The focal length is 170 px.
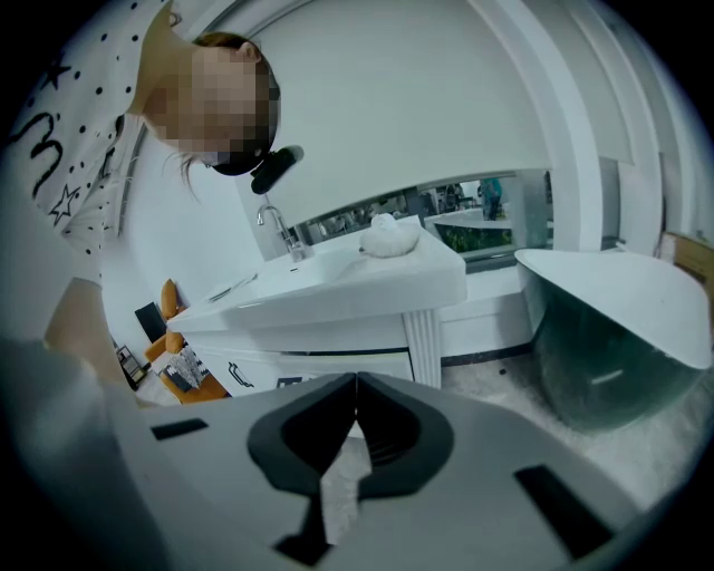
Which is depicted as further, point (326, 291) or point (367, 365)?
point (367, 365)

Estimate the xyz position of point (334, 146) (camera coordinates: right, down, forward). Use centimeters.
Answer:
(-11.8, -66.6, 66.3)

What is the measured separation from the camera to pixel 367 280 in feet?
0.585

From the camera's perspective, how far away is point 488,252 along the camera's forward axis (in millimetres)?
975

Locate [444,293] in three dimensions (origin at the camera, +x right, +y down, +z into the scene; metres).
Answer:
(0.088, 0.008, 0.162)

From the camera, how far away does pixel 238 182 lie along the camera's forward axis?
0.679m

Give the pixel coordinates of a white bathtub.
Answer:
(625, 334)

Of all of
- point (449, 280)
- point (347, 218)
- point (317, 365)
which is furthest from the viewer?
point (347, 218)

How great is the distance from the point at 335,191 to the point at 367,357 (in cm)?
77.7

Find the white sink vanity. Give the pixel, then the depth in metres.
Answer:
(367, 279), 0.179 metres

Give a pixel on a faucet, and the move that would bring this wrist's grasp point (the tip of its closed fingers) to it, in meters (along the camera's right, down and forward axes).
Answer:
[292, 245], offset (-0.267, -0.219, 0.555)

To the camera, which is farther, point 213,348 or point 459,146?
point 459,146

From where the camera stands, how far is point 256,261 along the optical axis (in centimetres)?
83.2

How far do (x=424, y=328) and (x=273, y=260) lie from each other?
79.9 cm

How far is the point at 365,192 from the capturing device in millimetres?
737

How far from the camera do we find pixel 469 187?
1.123 m

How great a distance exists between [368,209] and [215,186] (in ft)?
3.348

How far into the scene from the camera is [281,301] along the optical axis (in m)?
0.218

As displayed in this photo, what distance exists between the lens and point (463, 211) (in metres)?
1.239

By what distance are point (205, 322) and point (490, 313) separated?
1032mm
